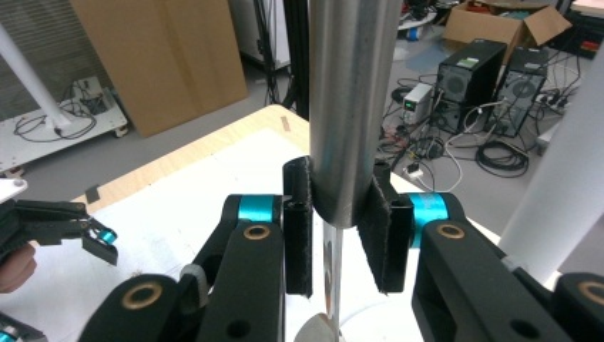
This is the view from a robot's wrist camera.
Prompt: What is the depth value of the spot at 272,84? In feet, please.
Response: About 4.8 feet

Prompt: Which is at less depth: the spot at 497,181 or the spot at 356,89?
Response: The spot at 356,89

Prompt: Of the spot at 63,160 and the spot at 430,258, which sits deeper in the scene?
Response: The spot at 63,160

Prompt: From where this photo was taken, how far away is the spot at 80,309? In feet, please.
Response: About 1.3 feet

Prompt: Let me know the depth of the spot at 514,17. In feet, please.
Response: About 6.9 feet

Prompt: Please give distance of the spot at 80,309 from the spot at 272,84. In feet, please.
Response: About 4.0 feet

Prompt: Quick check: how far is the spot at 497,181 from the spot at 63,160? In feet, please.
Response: About 7.5 feet

